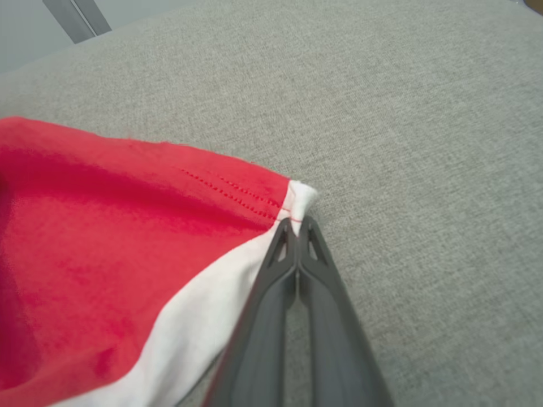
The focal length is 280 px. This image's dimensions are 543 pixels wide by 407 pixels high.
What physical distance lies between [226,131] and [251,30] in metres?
0.098

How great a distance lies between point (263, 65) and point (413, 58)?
0.279 feet

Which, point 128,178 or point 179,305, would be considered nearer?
point 179,305

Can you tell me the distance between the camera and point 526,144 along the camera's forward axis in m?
0.111

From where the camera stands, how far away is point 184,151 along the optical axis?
12.9cm

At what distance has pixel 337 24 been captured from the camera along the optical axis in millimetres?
178

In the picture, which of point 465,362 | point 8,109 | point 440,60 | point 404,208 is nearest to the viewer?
point 465,362

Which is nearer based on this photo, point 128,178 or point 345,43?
point 128,178

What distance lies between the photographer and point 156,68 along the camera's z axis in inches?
7.11

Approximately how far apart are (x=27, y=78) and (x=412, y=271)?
287mm

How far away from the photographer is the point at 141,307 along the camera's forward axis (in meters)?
0.100

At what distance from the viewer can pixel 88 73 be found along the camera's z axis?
0.194m

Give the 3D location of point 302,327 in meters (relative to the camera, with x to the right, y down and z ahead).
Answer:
(0.010, 0.040, 0.091)

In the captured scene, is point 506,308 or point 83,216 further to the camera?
point 83,216

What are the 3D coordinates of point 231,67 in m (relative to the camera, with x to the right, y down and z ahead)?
(-0.024, -0.081, 0.166)

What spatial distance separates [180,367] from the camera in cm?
9.0

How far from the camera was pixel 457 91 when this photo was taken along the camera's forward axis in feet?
0.434

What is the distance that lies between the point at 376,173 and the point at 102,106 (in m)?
0.157

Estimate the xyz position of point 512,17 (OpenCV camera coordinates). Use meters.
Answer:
(0.156, -0.121, 0.165)

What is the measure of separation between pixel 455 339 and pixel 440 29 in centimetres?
17.7

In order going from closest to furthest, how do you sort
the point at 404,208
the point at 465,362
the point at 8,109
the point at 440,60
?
1. the point at 465,362
2. the point at 404,208
3. the point at 440,60
4. the point at 8,109

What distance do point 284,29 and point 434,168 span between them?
0.453 ft

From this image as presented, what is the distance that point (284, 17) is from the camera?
194 mm
